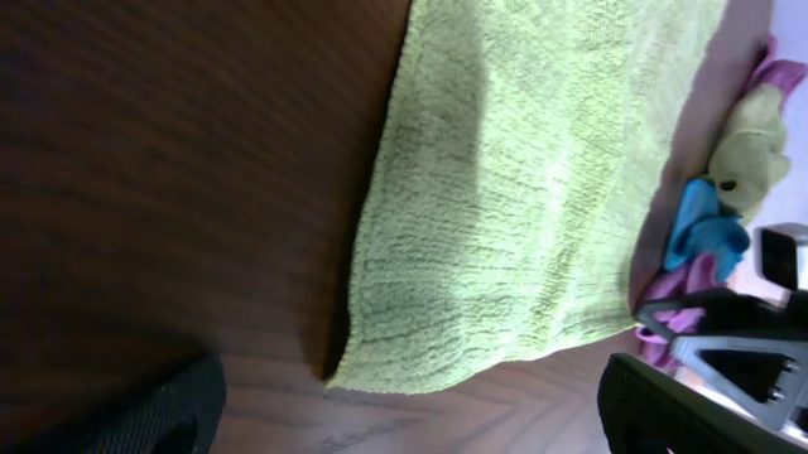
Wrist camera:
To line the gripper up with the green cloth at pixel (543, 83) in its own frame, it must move 5.2 centimeters up.
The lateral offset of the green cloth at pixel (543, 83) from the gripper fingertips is 5.5 centimeters to the right.
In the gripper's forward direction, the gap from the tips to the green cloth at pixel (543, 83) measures 9.9 centimeters.
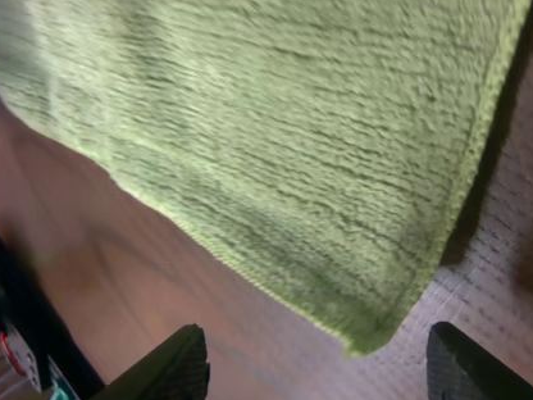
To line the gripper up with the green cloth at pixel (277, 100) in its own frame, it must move 4.6 centimeters up.
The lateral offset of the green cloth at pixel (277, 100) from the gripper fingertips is 1.1 centimeters to the left.
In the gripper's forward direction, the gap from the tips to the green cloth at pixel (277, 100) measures 5.9 centimeters.
